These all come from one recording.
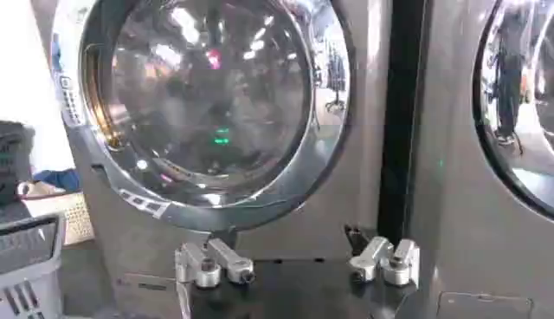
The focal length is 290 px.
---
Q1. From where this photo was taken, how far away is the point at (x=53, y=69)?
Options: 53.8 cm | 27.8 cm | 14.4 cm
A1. 53.8 cm

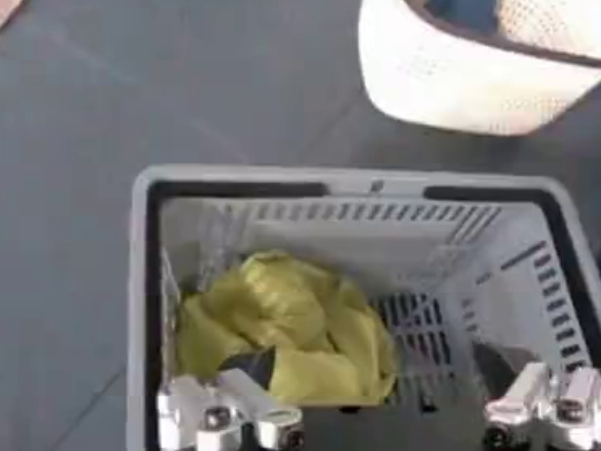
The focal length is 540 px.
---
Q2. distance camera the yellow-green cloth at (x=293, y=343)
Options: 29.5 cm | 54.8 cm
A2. 54.8 cm

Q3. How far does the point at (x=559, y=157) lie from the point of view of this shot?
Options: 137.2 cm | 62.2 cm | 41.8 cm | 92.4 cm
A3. 92.4 cm

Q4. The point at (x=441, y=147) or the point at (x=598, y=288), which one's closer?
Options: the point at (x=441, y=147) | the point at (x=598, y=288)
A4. the point at (x=598, y=288)

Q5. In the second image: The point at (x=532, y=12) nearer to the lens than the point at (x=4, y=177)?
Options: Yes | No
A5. No

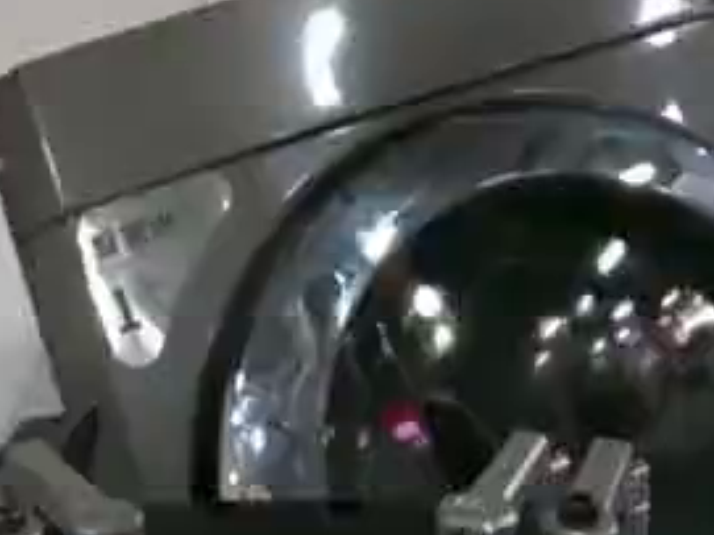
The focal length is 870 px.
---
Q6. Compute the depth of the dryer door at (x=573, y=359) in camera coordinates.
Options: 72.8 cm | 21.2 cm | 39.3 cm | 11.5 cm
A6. 72.8 cm

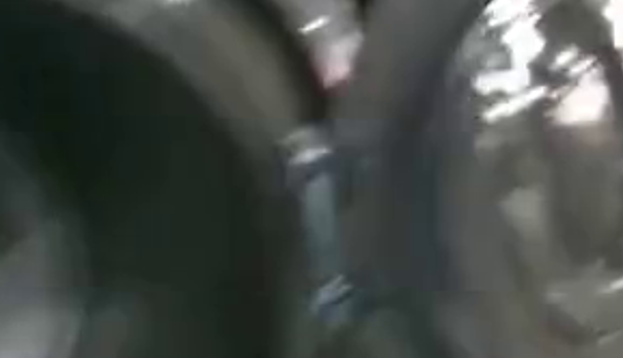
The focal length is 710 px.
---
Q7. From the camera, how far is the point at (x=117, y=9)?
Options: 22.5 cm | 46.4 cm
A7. 46.4 cm

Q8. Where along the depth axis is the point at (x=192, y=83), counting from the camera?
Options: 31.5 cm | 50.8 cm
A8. 50.8 cm

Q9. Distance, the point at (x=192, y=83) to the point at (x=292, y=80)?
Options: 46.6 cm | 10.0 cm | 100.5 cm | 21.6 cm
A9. 10.0 cm

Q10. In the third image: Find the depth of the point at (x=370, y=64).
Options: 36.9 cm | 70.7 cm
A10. 70.7 cm

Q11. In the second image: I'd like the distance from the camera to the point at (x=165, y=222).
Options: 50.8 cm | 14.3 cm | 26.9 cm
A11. 50.8 cm

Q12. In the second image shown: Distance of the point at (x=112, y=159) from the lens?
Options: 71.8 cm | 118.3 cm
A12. 71.8 cm

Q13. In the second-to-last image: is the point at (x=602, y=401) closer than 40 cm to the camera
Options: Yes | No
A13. No

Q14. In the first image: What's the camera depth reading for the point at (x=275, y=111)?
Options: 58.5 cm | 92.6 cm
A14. 58.5 cm

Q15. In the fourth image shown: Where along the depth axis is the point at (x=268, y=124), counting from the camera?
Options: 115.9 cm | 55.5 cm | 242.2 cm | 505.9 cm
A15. 55.5 cm

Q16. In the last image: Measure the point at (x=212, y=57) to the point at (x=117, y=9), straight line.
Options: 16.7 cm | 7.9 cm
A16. 7.9 cm

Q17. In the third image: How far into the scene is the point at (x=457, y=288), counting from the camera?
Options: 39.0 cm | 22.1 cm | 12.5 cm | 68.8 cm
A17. 68.8 cm

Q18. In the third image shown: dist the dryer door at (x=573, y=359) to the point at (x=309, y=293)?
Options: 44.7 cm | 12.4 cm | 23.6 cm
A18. 23.6 cm

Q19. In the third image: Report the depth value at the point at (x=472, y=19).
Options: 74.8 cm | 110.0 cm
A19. 74.8 cm

